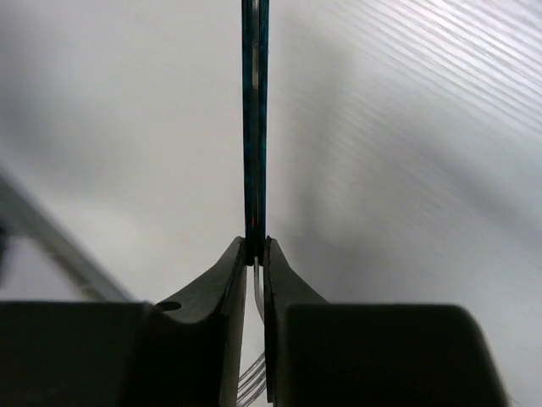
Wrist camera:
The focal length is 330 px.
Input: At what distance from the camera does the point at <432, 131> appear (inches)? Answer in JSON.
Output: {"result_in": 6.4}
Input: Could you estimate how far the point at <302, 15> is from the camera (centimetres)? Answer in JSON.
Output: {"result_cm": 17.6}
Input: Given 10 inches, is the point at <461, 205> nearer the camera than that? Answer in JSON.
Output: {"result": true}
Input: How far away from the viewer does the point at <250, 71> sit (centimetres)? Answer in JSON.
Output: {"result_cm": 10.2}
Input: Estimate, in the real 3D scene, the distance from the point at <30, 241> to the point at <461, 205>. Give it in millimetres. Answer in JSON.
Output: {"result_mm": 424}
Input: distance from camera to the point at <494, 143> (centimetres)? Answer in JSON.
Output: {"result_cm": 15.1}
